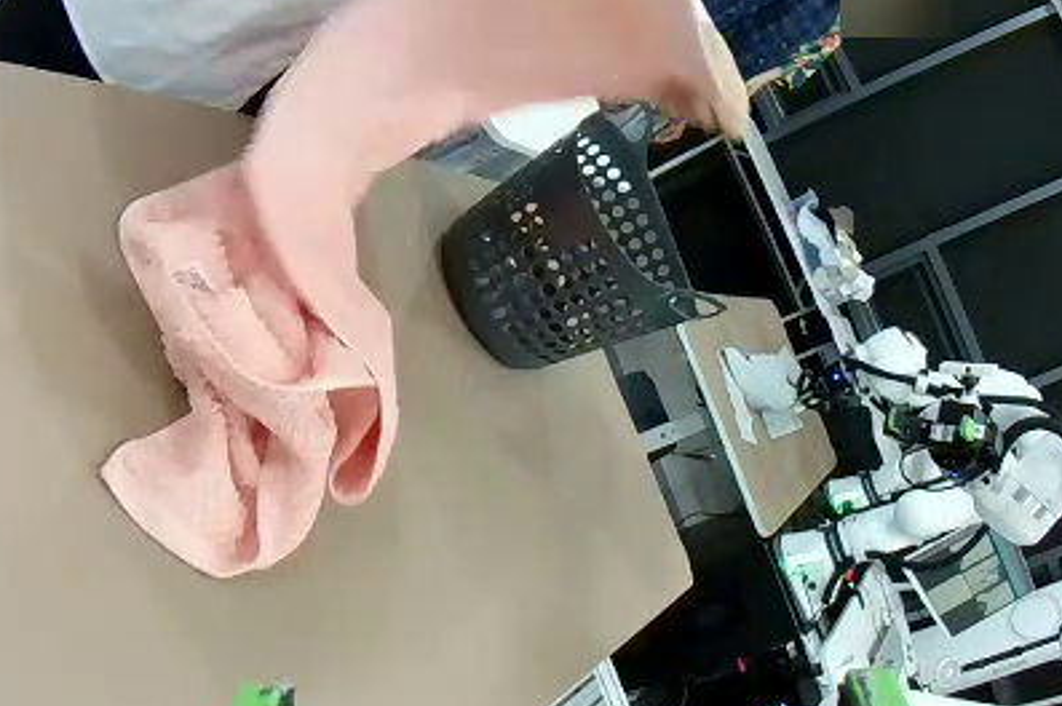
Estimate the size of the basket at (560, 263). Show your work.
Actual size ≈ 20.2 cm
Edge pixels: (518, 174), (609, 343)
Apparent size = √((609 − 518)² + (343 − 174)²) = 192 px
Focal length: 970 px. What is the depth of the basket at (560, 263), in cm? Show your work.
Depth = focal length × actual size / apparent size = 970 × 20.2 / 192 = 102.1 cm
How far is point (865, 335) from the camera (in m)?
4.642
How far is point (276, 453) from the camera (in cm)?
64.0
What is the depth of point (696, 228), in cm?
479.1
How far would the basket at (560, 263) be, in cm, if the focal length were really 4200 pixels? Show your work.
Depth = focal length × actual size / apparent size = 4200 × 20.2 / 192 = 441.9 cm
